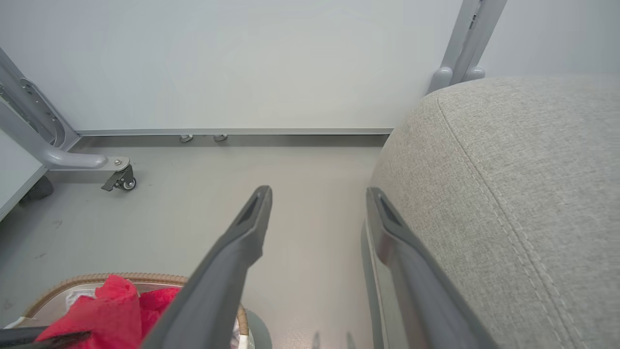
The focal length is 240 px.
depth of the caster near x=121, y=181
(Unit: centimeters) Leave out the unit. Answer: 55.4
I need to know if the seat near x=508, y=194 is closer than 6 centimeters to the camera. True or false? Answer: False
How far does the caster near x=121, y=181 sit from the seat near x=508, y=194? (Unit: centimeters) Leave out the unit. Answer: 70.3
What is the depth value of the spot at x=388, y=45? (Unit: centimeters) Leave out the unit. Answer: 45.3
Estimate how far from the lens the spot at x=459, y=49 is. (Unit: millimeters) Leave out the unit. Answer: 452
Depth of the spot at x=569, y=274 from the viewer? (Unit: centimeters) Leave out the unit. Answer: 11.7
